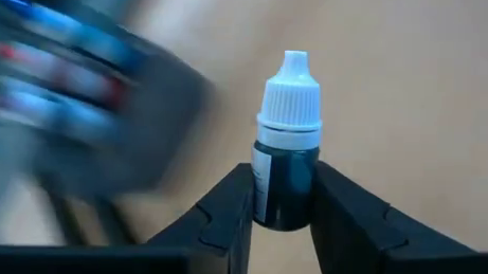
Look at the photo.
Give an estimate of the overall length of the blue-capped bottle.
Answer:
4.8cm
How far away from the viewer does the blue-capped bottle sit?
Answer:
8.7cm
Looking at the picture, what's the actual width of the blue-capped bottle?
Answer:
1.7cm
